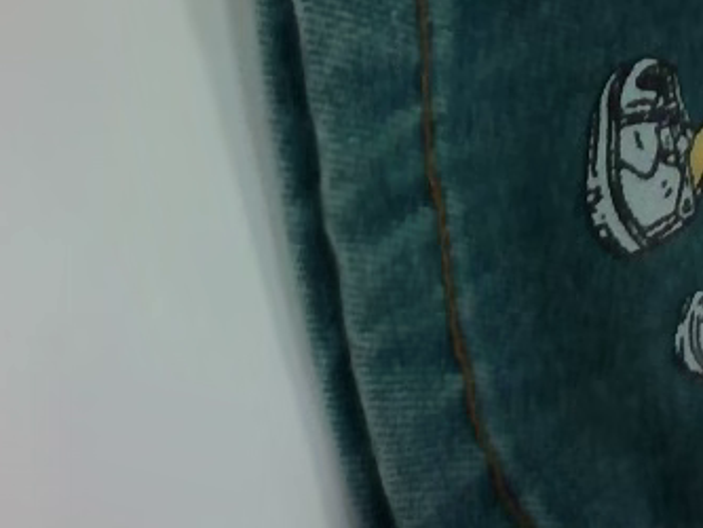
| viewer distance to the shorts @ (427, 212) (centimeters) | 15.1 |
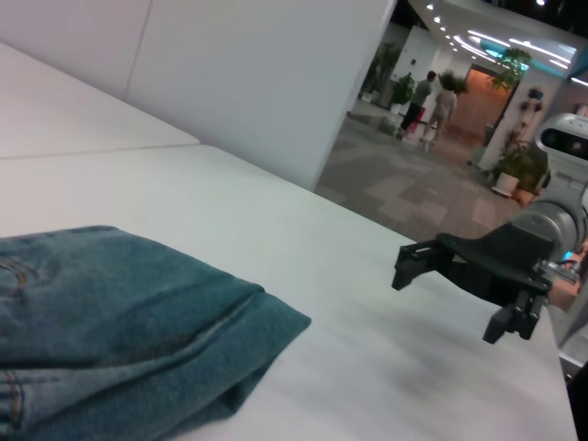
| viewer distance to pixel (395, 55) (centimeters) | 495.5 |
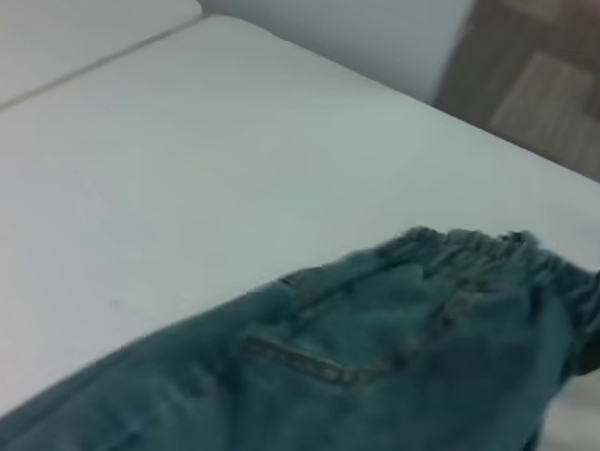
| viewer distance to pixel (189, 252) (centimeters) | 50.4 |
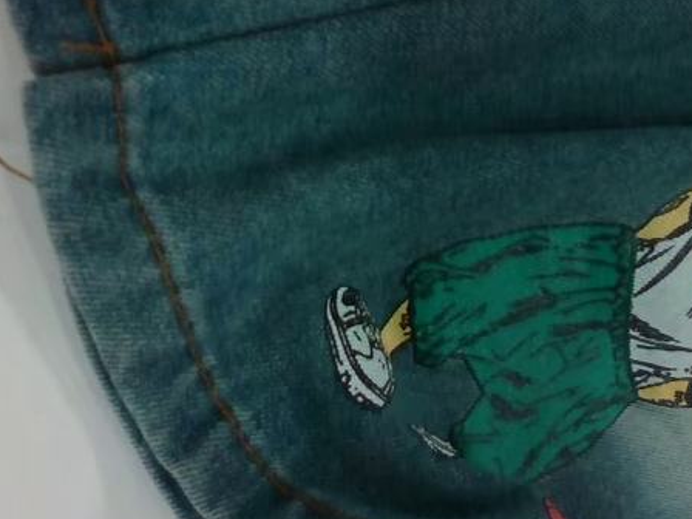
| viewer distance to the hem @ (142, 246) (centimeters) | 16.6 |
